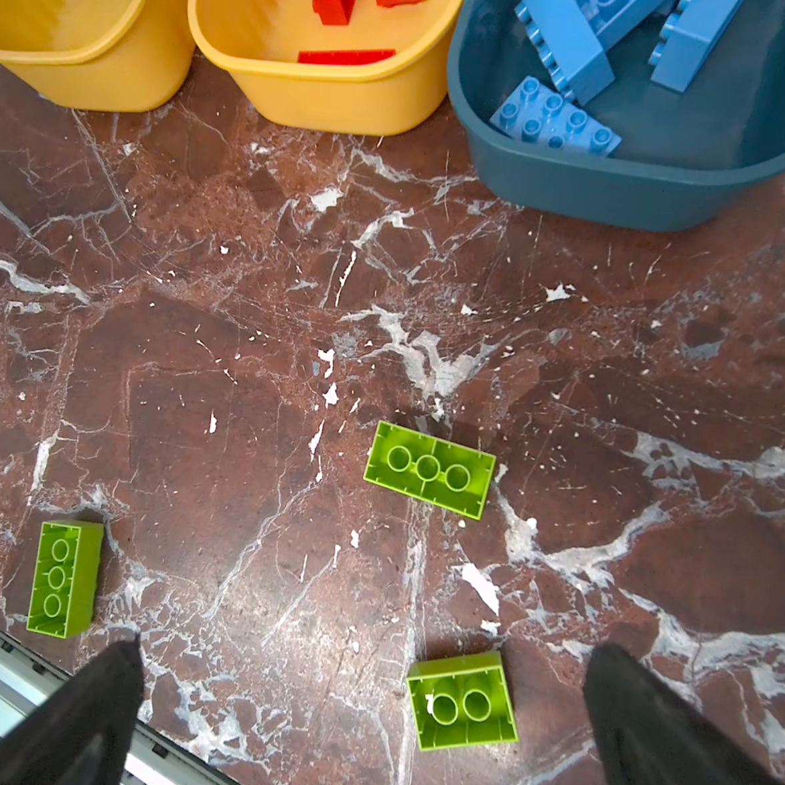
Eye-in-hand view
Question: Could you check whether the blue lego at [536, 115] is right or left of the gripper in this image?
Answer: Right

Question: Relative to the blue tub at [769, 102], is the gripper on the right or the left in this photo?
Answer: Left

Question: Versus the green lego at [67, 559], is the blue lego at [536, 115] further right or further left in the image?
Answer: Right

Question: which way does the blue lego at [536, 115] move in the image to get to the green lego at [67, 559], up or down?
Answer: Down

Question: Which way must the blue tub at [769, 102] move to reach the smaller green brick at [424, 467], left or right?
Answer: Left

